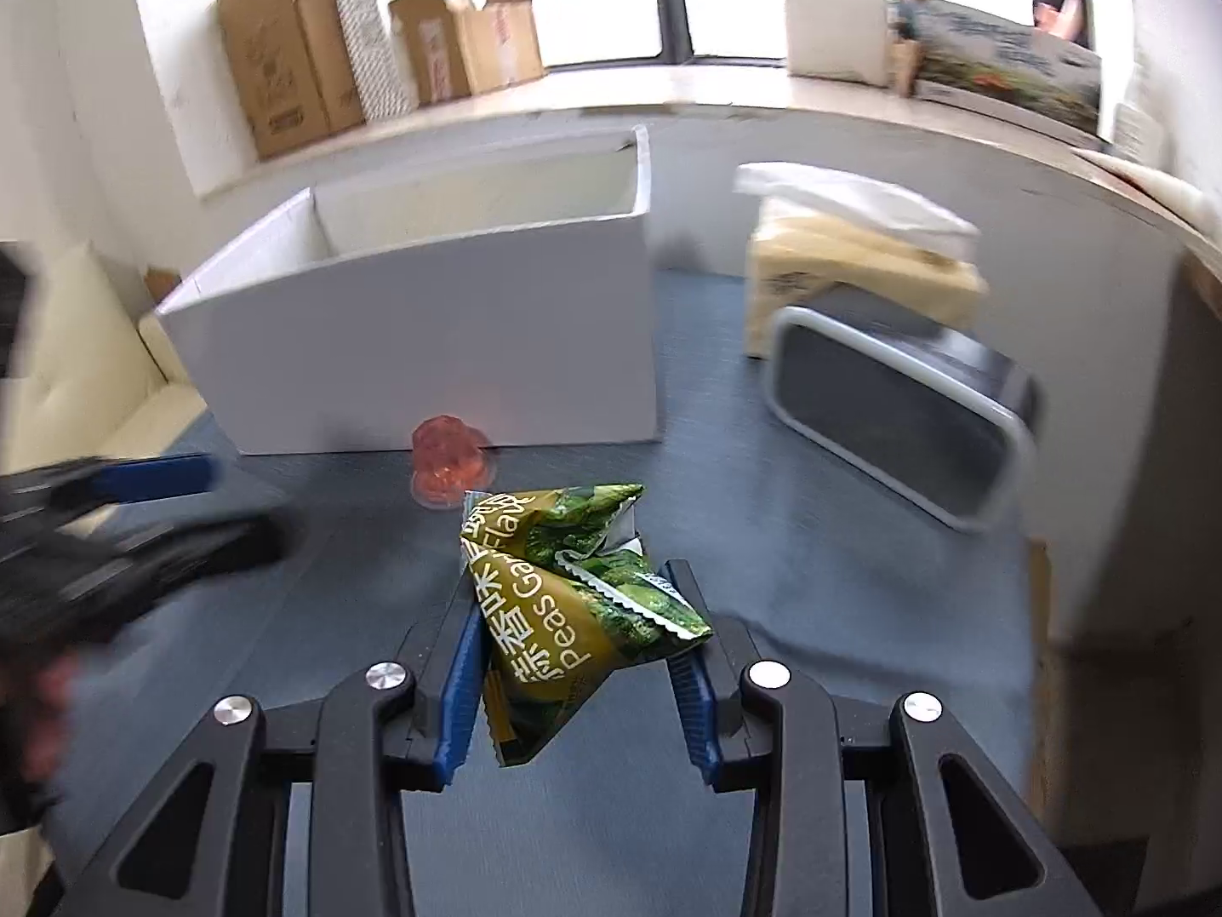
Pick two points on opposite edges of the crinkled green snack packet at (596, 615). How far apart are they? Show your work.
True span ≈ 3.8 cm
Edges: (489, 631), (686, 603)
Span in the image = sqrt((686 - 489)^2 + (631 - 603)^2) = 199 px
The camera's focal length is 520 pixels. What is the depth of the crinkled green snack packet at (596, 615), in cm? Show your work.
Distance = focal length * true span / span in the image = 520 * 3.8 / 199 = 9.9 cm
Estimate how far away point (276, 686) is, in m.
0.19
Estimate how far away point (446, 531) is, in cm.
24.3
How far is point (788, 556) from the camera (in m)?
0.20
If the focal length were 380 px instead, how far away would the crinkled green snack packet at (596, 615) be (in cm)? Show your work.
Distance = focal length * true span / span in the image = 380 * 3.8 / 199 = 7.3 cm
